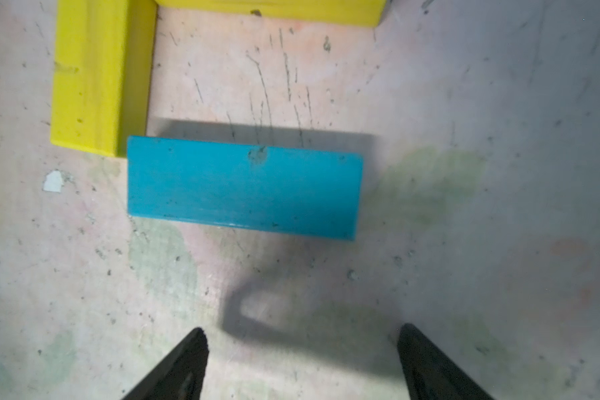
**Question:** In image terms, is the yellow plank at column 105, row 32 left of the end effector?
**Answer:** yes

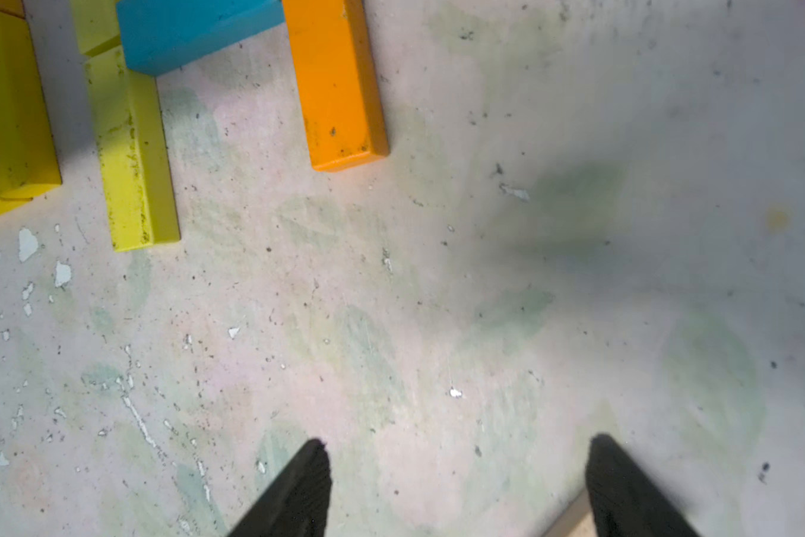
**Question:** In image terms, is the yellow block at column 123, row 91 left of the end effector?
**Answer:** yes

